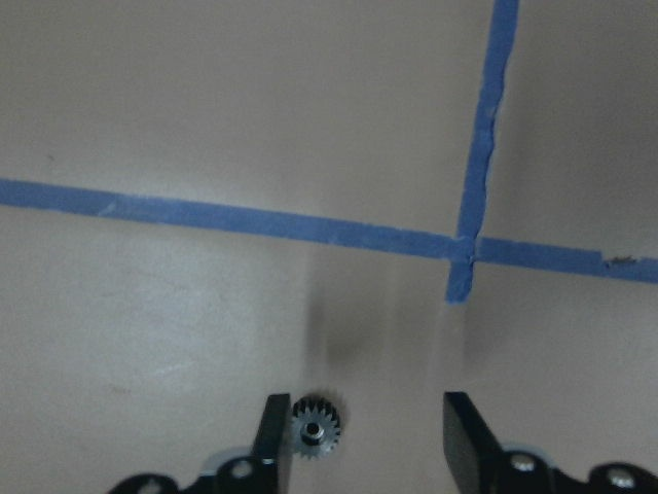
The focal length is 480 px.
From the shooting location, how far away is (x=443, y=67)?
0.181 m

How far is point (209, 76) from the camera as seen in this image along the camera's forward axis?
18.0 cm

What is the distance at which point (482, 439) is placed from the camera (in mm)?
123

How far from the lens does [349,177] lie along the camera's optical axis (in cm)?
18.6

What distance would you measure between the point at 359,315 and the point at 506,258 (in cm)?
6.3

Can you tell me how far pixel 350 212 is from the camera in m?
0.187

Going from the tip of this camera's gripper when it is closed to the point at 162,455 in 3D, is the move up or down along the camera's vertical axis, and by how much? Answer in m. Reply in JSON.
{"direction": "down", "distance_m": 0.028}

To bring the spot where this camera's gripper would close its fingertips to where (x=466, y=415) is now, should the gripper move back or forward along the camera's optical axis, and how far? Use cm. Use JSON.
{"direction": "back", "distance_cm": 2.3}

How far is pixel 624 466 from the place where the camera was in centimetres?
10.3

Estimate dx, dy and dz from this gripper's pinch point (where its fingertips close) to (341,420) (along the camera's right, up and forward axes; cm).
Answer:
(-0.7, -1.4, 3.7)

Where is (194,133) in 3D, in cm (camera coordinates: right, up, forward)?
(-5.2, 4.3, 18.2)

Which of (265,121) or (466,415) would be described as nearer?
(466,415)

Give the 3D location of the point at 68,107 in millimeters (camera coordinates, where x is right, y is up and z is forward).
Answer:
(-99, 53, 180)

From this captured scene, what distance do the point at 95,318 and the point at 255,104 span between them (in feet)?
0.346

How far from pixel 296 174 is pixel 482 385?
0.114m

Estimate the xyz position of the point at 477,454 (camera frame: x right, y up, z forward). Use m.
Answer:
(0.036, -0.051, 0.118)

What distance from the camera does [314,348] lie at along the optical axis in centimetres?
19.3

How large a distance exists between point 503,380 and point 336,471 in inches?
3.10

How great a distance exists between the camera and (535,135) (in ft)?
0.608

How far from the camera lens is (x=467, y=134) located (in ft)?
0.606

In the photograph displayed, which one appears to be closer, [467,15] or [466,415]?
[466,415]

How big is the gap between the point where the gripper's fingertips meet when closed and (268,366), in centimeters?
5.1

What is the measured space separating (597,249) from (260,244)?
0.135m

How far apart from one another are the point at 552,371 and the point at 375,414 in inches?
2.95

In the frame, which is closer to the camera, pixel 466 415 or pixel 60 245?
pixel 466 415
